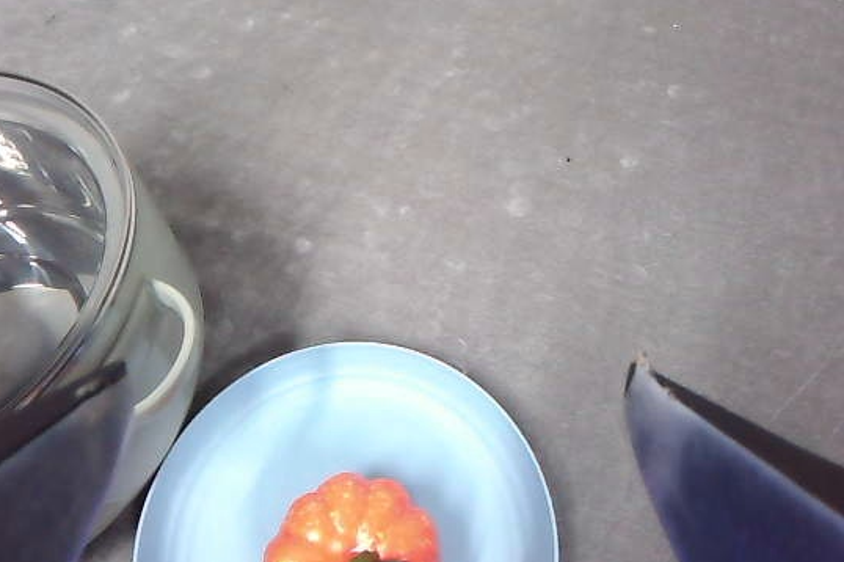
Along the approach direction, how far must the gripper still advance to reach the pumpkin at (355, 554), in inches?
4.5 in.
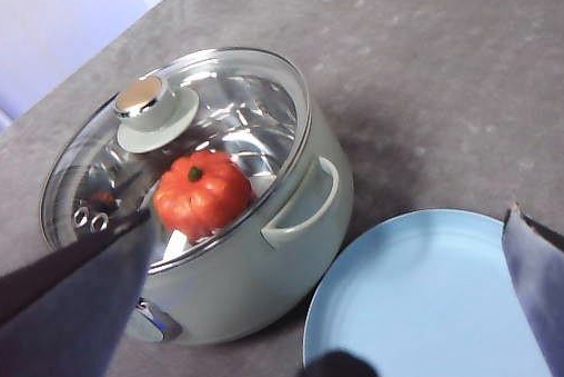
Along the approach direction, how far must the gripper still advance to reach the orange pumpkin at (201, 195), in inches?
9.9 in.
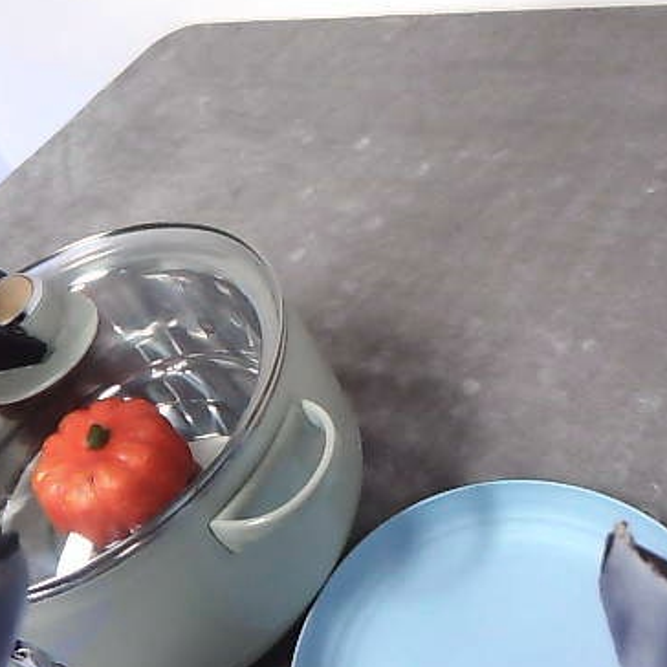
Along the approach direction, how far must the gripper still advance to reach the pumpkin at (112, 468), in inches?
10.1 in.
